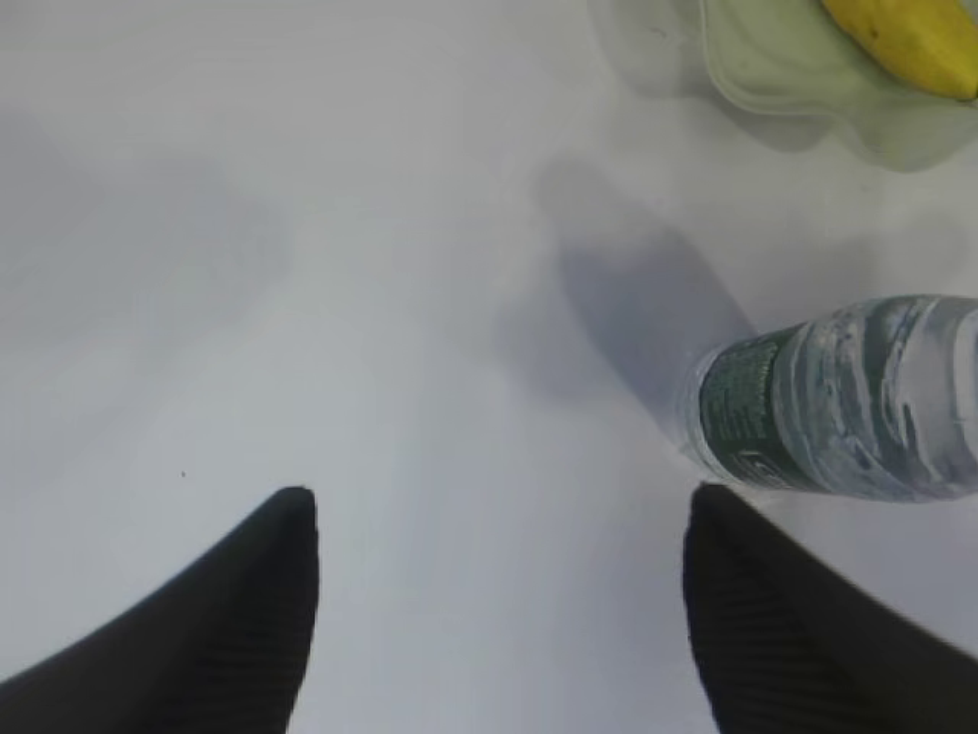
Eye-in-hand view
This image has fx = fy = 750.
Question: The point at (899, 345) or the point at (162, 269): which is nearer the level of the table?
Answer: The point at (162, 269)

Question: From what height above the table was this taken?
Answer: 291 millimetres

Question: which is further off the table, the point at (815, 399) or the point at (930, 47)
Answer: The point at (815, 399)

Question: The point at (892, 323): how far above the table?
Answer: 114 millimetres

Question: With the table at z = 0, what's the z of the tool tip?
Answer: 169 millimetres

